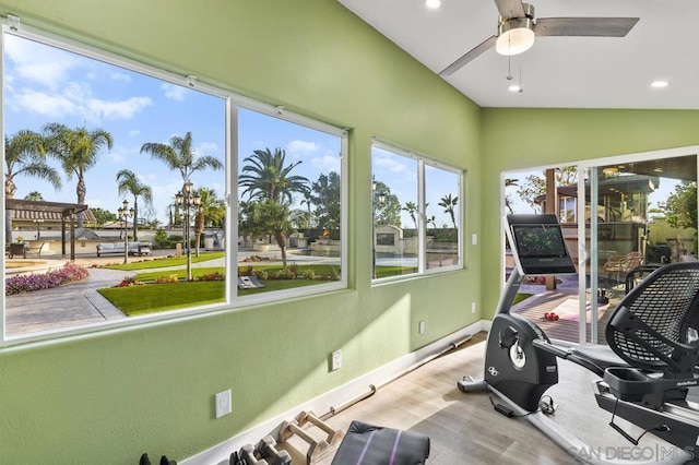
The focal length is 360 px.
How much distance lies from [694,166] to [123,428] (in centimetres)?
455

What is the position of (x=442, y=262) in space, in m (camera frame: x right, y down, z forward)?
(1.03, 0.33, 3.97)

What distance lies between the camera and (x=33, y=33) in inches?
56.2

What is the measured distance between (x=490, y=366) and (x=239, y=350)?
6.14 feet

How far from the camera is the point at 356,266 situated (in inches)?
108

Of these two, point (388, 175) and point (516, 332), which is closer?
point (516, 332)

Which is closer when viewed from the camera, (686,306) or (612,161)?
(686,306)

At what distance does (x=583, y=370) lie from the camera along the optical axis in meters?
3.25

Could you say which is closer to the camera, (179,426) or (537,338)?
(179,426)

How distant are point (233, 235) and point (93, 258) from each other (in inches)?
26.4

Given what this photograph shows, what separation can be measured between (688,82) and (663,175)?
2.94 ft

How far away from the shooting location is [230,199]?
2076 mm

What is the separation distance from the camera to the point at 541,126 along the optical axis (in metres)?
4.01

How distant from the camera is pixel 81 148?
158cm

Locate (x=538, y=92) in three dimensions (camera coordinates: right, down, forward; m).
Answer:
(1.84, -1.36, 3.50)

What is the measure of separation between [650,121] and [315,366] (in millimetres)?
3731

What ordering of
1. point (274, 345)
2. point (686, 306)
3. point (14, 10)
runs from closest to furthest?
1. point (14, 10)
2. point (686, 306)
3. point (274, 345)

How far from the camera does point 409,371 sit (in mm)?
3152

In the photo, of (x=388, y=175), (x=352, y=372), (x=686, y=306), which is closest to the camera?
(x=686, y=306)

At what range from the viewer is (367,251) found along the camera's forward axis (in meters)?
2.85

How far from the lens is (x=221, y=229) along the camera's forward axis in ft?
6.80

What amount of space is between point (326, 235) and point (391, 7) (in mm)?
1685

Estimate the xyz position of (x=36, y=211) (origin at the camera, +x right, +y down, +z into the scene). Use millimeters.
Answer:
(-1309, -89, 1507)
